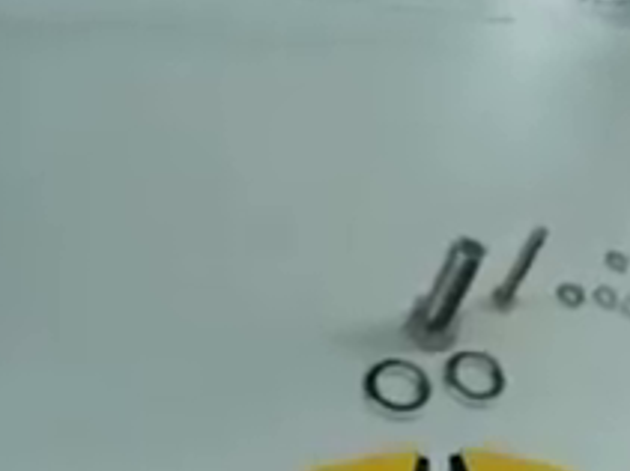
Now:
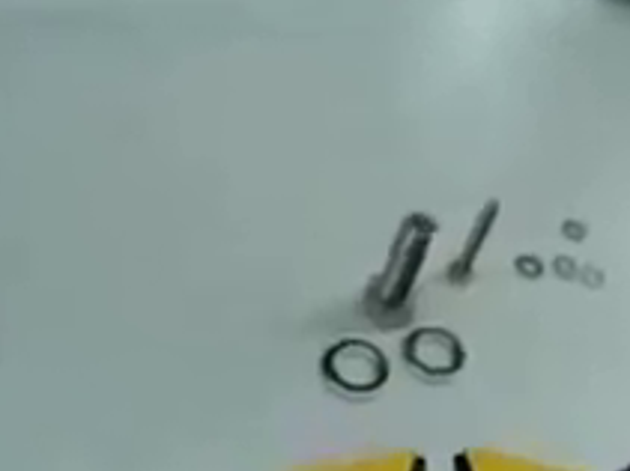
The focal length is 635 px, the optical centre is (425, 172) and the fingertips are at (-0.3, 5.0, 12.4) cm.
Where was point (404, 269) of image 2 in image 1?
[450, 293]
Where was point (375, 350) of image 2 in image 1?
[417, 371]
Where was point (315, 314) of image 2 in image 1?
[358, 334]
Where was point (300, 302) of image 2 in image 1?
[341, 322]
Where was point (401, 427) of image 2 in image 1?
[429, 442]
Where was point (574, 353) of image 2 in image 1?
[612, 383]
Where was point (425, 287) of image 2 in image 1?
[469, 311]
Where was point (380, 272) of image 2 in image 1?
[426, 295]
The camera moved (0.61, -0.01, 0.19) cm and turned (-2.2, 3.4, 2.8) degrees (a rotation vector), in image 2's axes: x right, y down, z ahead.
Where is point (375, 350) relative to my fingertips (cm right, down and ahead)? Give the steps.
Match in image 1: (417, 371)
Lens distortion: too large to triangulate
Depth by eye: about 32.8 cm
Right of the camera: about -2.7 cm
Down from the camera: about 9.5 cm
Offset = (right, down, depth) - fingertips = (-2.7, 9.5, 32.8) - (-0.3, 5.0, 12.4) = (-2.4, 4.5, 20.4) cm
Between the fingers? no
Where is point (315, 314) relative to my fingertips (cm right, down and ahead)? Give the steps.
Match in image 1: (358, 334)
Lens distortion: too large to triangulate
Depth by eye: about 33.5 cm
Right of the camera: about -6.0 cm
Down from the camera: about 7.7 cm
Offset = (right, down, depth) - fingertips = (-6.0, 7.7, 33.5) - (-0.3, 5.0, 12.4) = (-5.7, 2.7, 21.1) cm
Between the fingers? no
